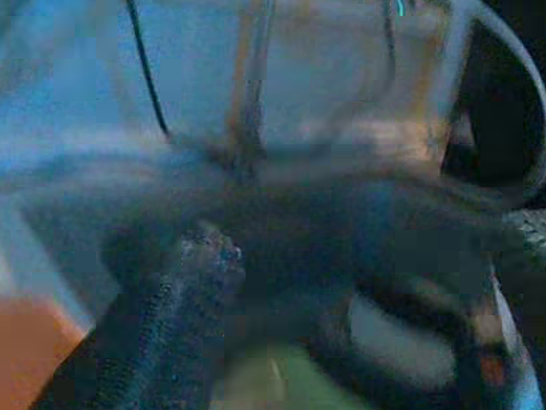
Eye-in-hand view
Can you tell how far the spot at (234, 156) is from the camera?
64.2 centimetres
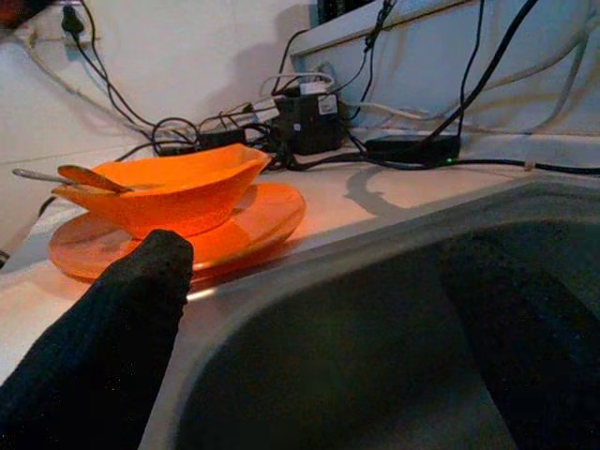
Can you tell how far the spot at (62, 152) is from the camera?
72.0 centimetres
